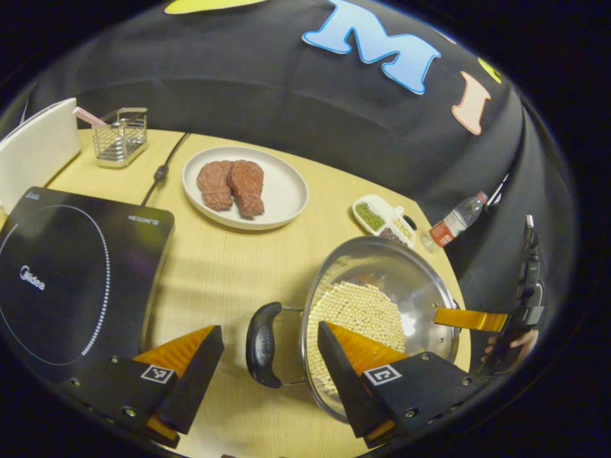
So how far away from us is the spot at pixel [342, 180] in this picture? Roughly is fine. Answer in a sentence.
Answer:
The photo places the spot at pixel [342, 180] at a depth of 21 in.
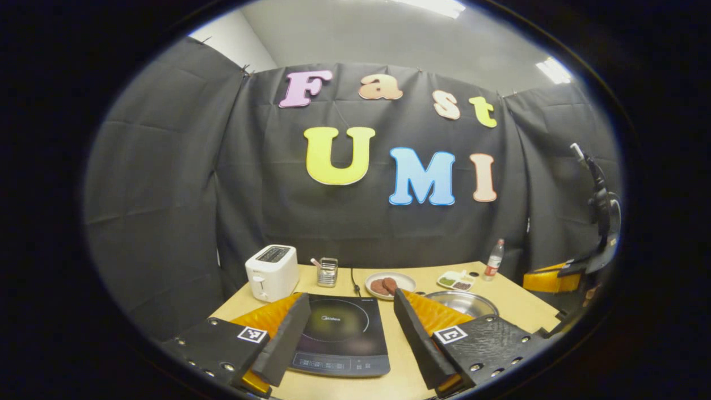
So how far away from us is the spot at pixel [272, 241] in this picture? Roughly is fine. Answer in a sentence.
Answer:
The photo places the spot at pixel [272, 241] at a depth of 34 in.
